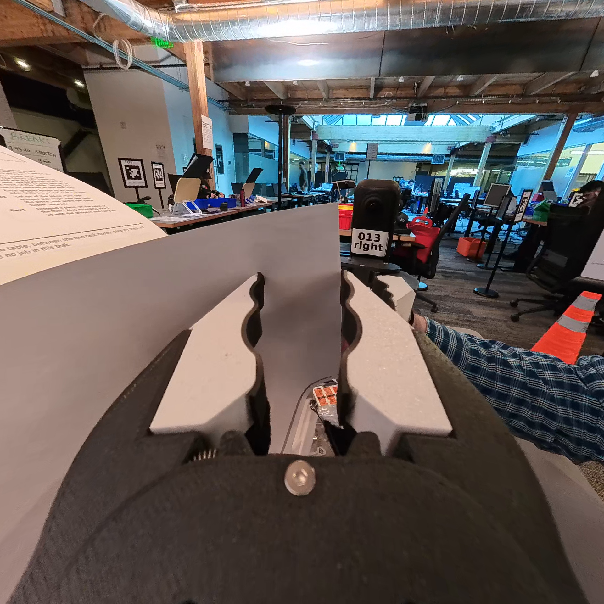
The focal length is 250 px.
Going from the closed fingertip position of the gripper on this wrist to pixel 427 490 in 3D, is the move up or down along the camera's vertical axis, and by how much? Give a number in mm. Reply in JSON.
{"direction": "down", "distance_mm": 51}

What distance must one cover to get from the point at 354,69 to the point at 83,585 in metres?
4.688

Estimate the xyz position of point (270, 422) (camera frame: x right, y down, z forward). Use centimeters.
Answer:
(-2.5, 9.6, 20.2)

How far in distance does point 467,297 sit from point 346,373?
10.722ft

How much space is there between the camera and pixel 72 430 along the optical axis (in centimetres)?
11.7

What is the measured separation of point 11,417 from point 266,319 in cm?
11.7

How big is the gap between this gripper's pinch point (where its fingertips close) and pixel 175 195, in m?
2.575

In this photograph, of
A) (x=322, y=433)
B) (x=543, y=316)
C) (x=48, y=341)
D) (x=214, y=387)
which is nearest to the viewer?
(x=214, y=387)

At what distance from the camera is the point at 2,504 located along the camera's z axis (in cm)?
9.7

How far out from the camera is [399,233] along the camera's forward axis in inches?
68.50

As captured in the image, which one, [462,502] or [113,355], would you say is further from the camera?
[113,355]

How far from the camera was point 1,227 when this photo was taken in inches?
6.33

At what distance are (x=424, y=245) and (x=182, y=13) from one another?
13.380 ft

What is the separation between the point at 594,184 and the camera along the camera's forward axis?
305.5 centimetres

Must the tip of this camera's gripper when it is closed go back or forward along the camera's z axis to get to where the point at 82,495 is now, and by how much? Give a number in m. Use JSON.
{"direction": "back", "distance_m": 0.102}

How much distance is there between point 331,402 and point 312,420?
0.216 meters

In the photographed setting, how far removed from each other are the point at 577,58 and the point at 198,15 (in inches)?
177.66

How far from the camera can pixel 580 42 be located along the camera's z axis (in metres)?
2.881

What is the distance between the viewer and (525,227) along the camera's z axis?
4688mm

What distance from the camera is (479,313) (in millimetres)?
2444

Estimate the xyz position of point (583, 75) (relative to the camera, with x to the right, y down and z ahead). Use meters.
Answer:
(5.347, -4.308, 4.810)

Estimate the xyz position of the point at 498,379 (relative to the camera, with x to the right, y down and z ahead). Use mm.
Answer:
(235, 93, 303)

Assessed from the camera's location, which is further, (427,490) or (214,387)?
(214,387)

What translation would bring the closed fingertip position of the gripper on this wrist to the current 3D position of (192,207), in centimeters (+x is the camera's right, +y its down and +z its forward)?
(-110.0, -93.3, 239.9)

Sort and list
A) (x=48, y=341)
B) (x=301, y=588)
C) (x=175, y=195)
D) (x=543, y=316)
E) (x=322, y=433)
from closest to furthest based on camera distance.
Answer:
(x=301, y=588)
(x=48, y=341)
(x=322, y=433)
(x=175, y=195)
(x=543, y=316)

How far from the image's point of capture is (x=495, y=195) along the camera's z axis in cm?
370.1
